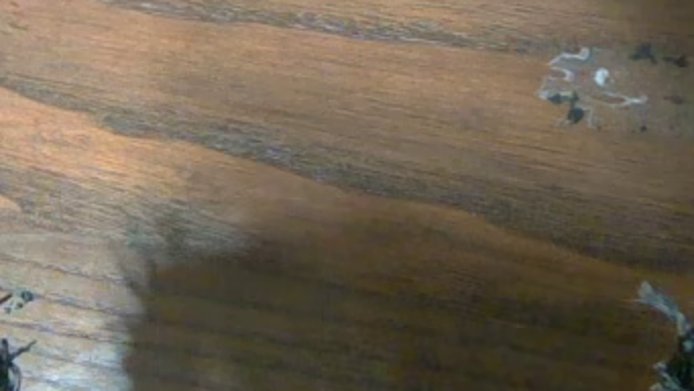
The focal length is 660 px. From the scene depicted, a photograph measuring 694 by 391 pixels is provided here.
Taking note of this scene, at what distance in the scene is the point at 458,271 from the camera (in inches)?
4.59

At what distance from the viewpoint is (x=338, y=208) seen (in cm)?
12.1

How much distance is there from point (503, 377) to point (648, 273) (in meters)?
0.030

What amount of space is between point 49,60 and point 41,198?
3.0cm

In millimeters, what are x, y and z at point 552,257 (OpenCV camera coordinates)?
(35, 11, 115)

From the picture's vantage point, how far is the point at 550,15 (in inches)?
4.86

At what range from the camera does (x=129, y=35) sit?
0.133 meters

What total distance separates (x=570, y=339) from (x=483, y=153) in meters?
0.035

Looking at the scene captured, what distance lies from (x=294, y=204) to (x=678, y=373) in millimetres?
67

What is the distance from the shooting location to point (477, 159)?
0.393 ft

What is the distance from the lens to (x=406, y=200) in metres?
0.120

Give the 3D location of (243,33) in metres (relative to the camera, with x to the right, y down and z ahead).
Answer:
(-0.021, -0.032, 0.130)

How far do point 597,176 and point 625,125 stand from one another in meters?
0.011

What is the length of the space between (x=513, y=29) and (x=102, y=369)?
99 mm

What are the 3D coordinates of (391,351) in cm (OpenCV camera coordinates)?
(0.8, 2.7, 11.5)

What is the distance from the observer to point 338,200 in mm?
121

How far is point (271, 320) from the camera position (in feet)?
0.389

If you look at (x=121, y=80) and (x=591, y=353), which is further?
(x=121, y=80)

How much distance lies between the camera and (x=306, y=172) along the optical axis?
12.3 cm
